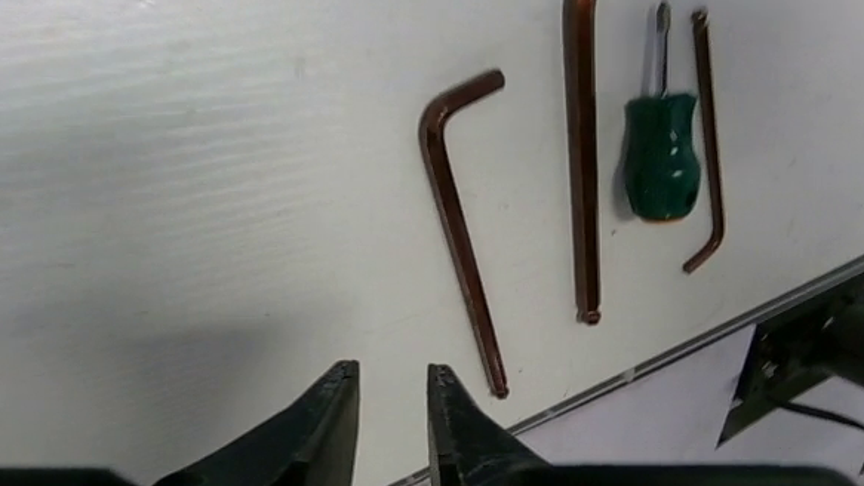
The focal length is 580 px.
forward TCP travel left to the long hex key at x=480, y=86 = 129 mm.
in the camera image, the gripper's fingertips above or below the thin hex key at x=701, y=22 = Below.
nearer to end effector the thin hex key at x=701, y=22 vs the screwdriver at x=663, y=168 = The screwdriver.
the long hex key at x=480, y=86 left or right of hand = Right.
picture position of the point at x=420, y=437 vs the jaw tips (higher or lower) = Lower.
